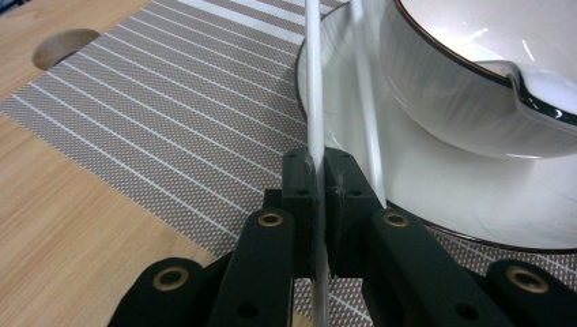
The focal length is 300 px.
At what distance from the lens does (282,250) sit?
0.062m

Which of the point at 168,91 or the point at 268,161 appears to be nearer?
the point at 268,161

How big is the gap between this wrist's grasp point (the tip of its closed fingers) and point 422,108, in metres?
0.052

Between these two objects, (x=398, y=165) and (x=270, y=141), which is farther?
(x=270, y=141)

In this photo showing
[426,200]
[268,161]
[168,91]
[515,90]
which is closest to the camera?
[515,90]

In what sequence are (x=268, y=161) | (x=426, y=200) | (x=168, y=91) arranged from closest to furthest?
1. (x=426, y=200)
2. (x=268, y=161)
3. (x=168, y=91)

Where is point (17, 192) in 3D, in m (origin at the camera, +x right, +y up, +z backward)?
(-0.143, -0.015, -0.155)

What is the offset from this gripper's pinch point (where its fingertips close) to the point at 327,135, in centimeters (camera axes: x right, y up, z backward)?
(0.9, 1.6, -3.6)

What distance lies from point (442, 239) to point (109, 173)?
0.174m

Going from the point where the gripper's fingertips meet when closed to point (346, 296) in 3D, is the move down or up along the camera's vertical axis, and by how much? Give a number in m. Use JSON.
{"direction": "down", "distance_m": 0.054}

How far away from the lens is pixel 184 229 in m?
0.142

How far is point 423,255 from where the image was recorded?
0.198 feet

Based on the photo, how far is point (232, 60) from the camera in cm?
20.8

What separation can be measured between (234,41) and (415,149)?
0.150m

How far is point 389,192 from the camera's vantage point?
0.139 metres

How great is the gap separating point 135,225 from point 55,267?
37mm

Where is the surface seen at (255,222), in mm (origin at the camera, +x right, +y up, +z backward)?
(-8, -14, -70)

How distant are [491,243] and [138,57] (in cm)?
23.4

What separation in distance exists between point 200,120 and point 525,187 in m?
0.176

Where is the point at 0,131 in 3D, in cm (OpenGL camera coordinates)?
(-17.3, 2.0, -17.7)

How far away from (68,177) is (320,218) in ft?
0.476

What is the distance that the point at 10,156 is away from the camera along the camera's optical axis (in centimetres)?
16.7

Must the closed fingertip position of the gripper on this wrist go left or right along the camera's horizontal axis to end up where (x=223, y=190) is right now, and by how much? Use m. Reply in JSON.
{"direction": "left", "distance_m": 0.043}

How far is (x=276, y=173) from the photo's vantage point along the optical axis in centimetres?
15.8

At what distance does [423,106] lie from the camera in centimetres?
12.0

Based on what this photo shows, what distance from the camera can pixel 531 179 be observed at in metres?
0.144
